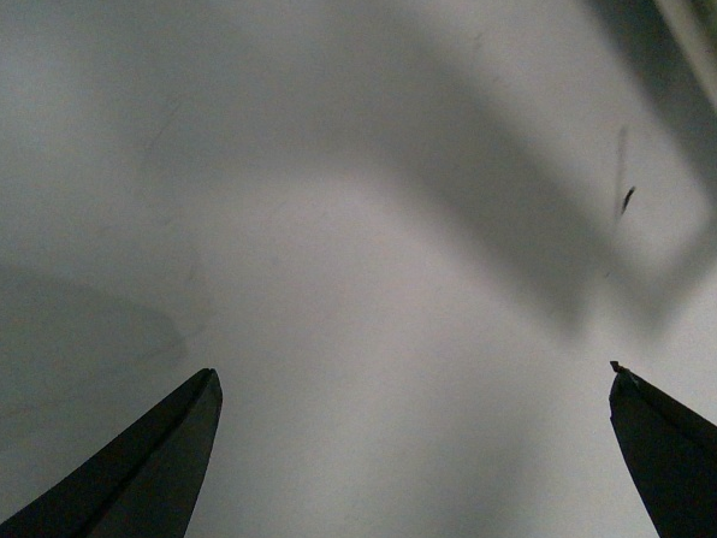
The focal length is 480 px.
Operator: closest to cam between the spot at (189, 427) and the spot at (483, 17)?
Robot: The spot at (189, 427), it seems.
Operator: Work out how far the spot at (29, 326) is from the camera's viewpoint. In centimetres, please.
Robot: 9.2 cm from the camera.
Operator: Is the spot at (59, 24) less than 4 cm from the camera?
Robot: nope
